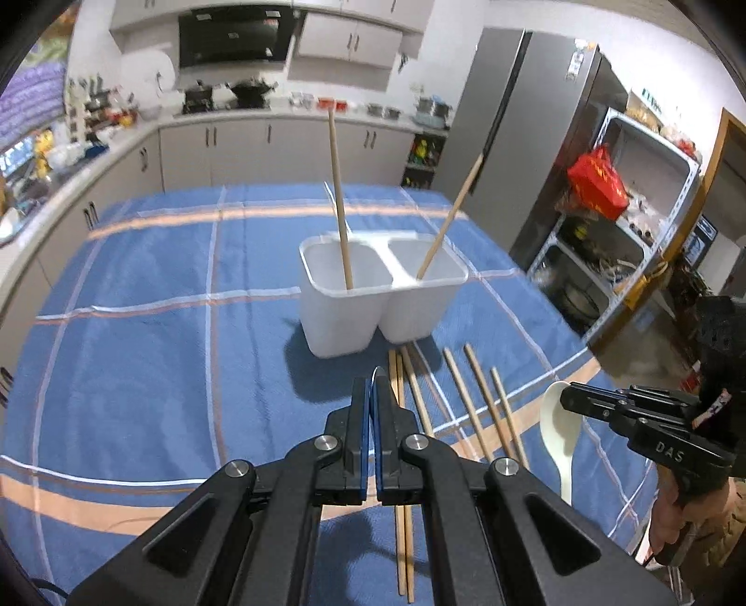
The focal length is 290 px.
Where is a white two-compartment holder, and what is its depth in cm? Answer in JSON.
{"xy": [383, 298], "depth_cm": 23.3}
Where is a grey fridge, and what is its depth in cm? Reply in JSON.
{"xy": [527, 154], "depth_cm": 120.4}
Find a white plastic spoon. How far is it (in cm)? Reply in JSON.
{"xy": [559, 428], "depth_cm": 16.2}
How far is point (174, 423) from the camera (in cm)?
18.6
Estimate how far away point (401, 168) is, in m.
2.232
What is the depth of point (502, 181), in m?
1.410
